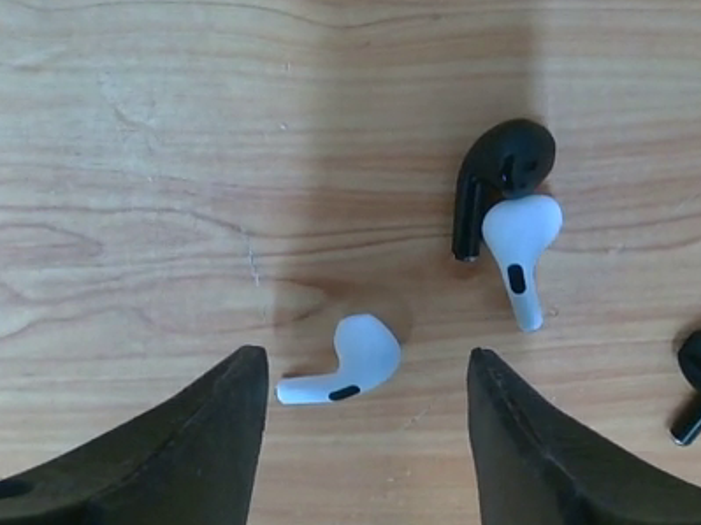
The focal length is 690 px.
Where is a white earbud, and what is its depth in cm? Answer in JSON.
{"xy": [368, 348], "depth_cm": 15.5}
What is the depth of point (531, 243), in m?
0.140
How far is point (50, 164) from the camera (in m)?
0.144
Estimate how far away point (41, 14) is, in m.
0.131
